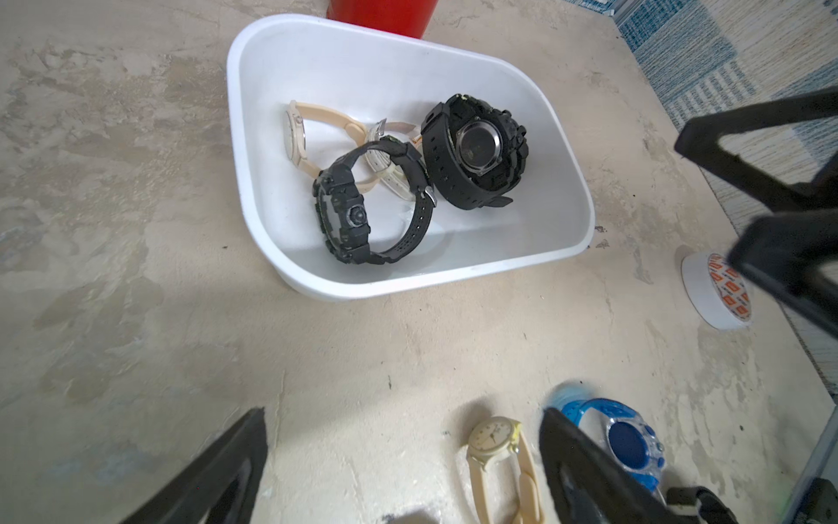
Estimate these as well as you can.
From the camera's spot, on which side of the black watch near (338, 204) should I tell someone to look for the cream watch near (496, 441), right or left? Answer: right
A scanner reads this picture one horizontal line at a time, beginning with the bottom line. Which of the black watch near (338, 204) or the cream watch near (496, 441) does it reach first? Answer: the cream watch
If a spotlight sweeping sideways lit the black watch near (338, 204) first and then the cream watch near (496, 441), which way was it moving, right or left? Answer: right
